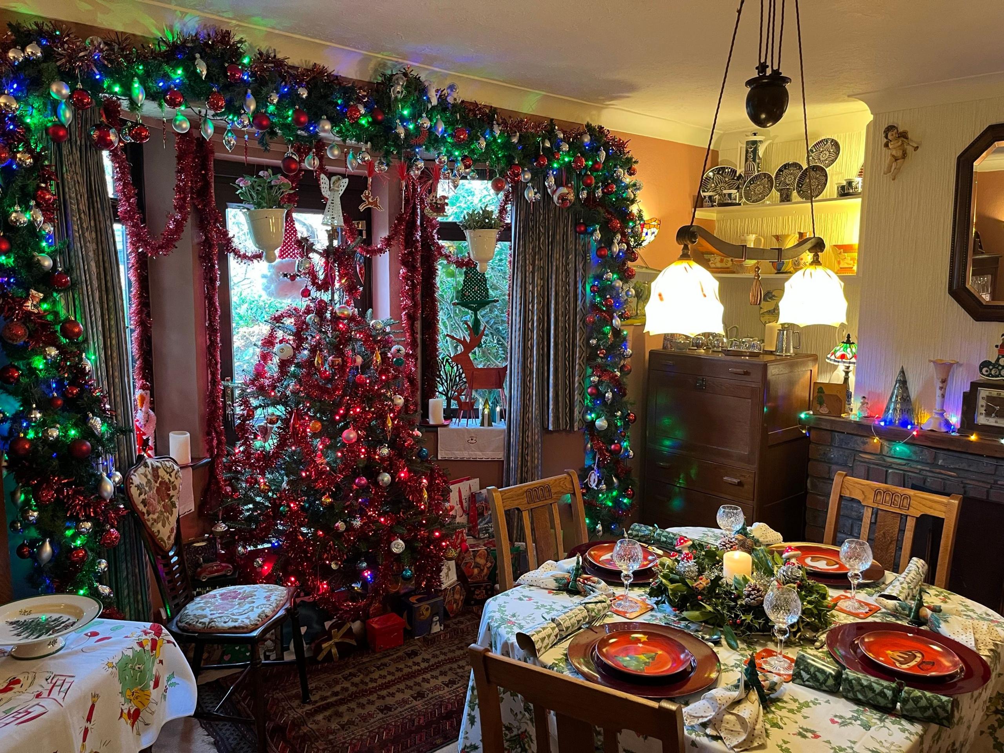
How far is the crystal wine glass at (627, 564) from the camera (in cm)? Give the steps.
Edge pixels: (626, 538), (626, 612)
Physical size ≈ 22.3 cm
Apparent size = 612 − 538 = 74 px
Focal length ≈ 730 px
Distance from the camera = focal length × physical size / apparent size = 730 × 22.3 / 74 = 220.0 cm
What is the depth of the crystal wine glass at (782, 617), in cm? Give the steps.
Edge pixels: (785, 585), (772, 672)
Physical size ≈ 22.1 cm
Apparent size = √((785 − 772)² + (672 − 585)²) = 88 px
Distance from the camera = focal length × physical size / apparent size = 730 × 22.1 / 88 = 183.3 cm
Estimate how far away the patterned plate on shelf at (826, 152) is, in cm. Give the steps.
Edge pixels: (808, 152), (840, 152)
Physical size ≈ 19.2 cm
Apparent size = 840 − 808 = 32 px
Distance from the camera = focal length × physical size / apparent size = 730 × 19.2 / 32 = 438.0 cm
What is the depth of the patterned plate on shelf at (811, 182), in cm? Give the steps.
Edge pixels: (811, 165), (811, 198)
Physical size ≈ 20.3 cm
Apparent size = 198 − 165 = 33 px
Distance from the camera = focal length × physical size / apparent size = 730 × 20.3 / 33 = 449.1 cm
